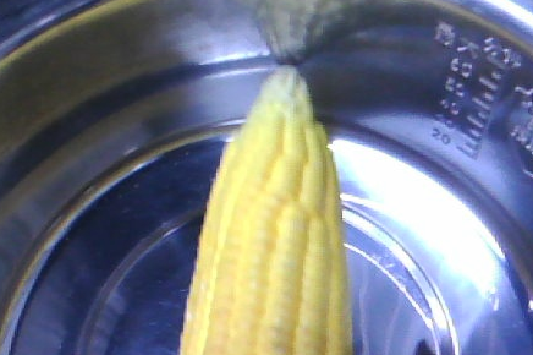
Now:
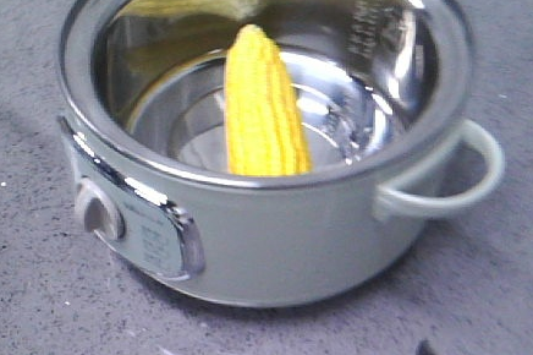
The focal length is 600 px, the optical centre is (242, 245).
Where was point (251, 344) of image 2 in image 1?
out of view
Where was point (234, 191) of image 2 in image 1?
out of view
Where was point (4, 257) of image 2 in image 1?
out of view
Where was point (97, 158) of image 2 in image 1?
out of view
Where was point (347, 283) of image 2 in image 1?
out of view
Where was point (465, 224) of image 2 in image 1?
out of view
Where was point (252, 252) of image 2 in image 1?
out of view
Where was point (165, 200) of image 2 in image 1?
out of view
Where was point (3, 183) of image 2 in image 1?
out of view
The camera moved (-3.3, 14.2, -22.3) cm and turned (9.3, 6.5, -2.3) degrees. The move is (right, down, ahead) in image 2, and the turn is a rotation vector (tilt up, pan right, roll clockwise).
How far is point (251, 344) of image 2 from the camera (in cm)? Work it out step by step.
Match in image 1: out of view, so can't triangulate
Estimated depth ≈ 38.3 cm
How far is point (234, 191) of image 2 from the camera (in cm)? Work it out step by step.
Match in image 1: out of view, so can't triangulate
Estimated depth ≈ 28.2 cm
